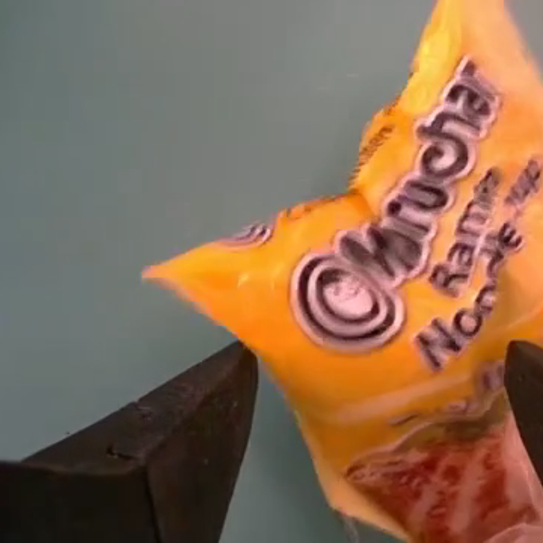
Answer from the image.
The distance separating the packet at x=457, y=287 from the fingertips is 1.0 inches.
